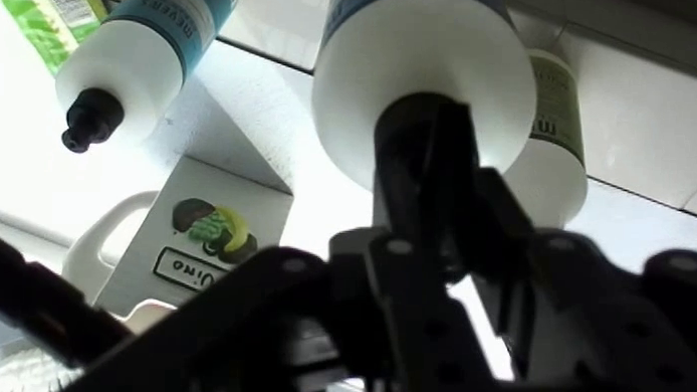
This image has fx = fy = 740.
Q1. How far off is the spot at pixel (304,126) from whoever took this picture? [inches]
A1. 23.8 inches

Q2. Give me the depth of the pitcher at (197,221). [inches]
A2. 23.6 inches

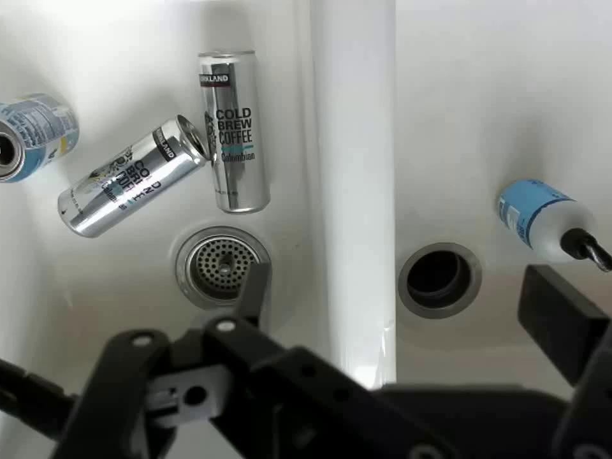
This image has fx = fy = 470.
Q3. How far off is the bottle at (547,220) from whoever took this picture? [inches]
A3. 18.9 inches

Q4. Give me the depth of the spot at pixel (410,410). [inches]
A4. 3.5 inches

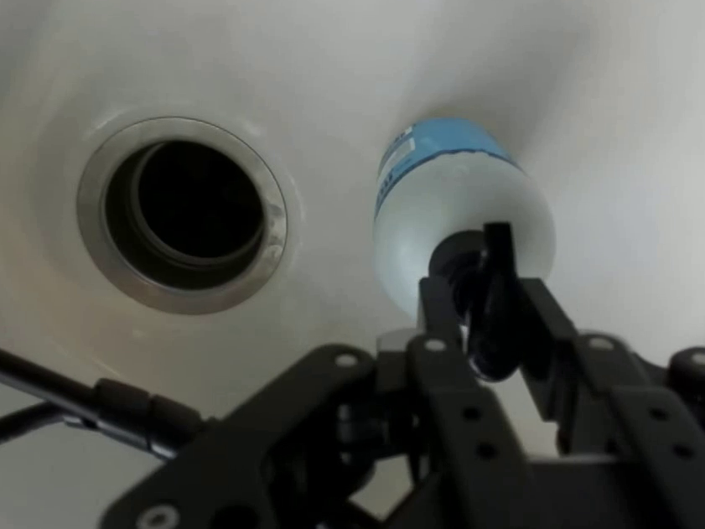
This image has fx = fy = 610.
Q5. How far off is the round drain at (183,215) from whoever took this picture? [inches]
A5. 13.9 inches

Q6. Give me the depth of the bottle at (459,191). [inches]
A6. 8.1 inches

